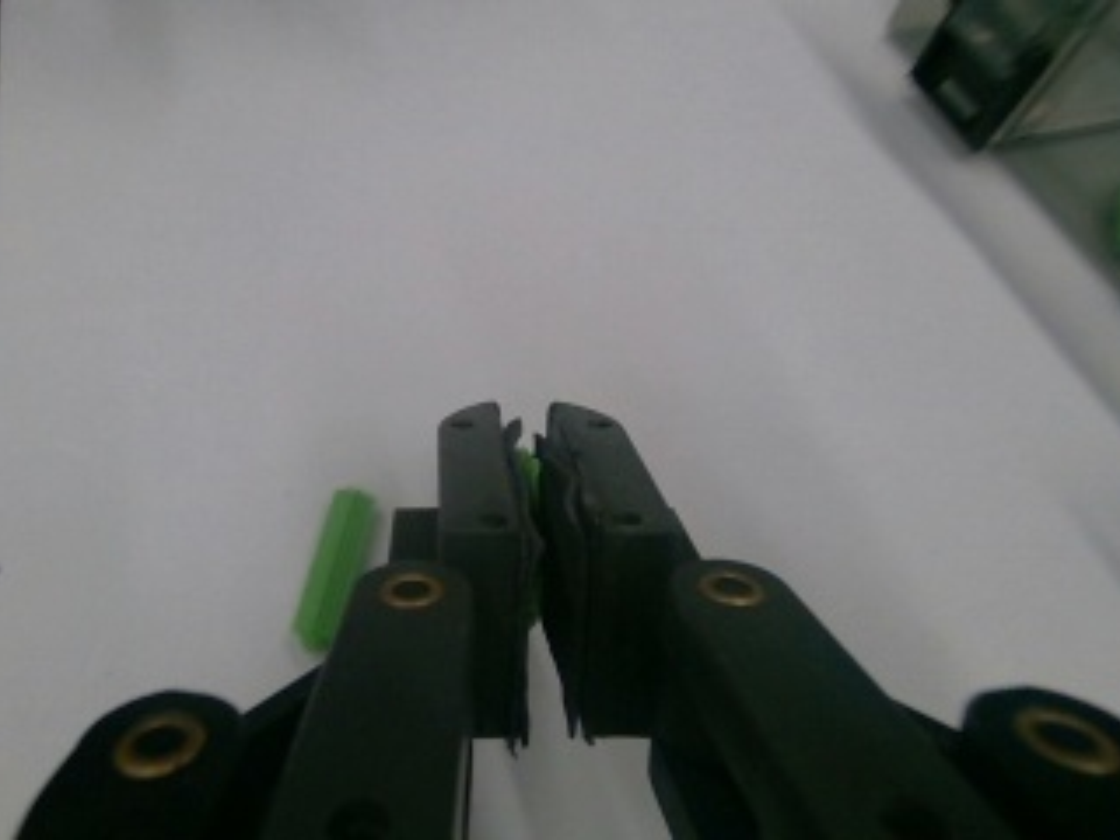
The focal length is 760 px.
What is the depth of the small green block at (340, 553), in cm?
12.0
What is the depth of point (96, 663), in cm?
11.3
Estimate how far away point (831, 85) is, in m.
0.190
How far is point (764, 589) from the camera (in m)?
0.068
